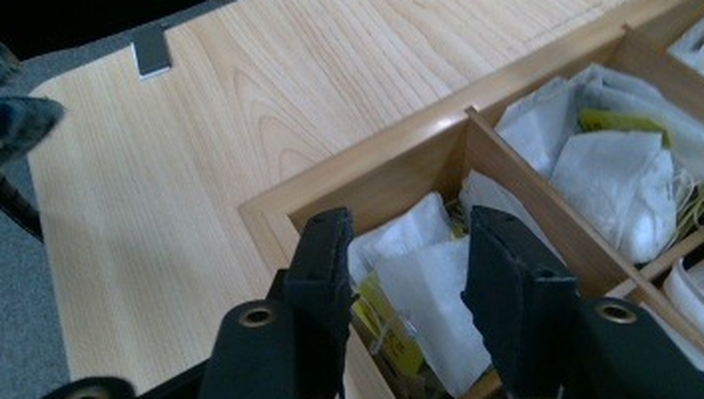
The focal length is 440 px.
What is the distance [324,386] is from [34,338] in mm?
1100

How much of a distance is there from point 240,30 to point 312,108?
94mm

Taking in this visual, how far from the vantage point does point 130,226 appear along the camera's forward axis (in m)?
0.23

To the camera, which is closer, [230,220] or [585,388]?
[585,388]

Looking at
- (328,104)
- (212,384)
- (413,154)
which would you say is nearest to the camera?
(212,384)

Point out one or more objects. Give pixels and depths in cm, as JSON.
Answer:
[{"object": "tea bag", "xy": [429, 292], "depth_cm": 12.2}]

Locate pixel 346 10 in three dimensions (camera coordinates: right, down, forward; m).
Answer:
(-0.004, -0.128, 0.297)

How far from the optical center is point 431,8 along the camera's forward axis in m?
0.29

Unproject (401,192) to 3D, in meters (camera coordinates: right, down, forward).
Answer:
(0.018, -0.002, 0.151)

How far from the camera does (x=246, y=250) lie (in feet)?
0.69

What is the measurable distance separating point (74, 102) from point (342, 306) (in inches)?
10.99

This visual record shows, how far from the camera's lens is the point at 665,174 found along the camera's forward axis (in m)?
0.12

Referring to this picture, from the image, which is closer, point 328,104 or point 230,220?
point 230,220

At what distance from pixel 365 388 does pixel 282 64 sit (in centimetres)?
22.3

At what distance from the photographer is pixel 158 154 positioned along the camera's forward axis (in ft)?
0.82

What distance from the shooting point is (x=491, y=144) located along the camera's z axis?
0.14m

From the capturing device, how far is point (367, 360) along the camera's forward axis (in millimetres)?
103

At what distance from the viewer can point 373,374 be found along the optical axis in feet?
0.33
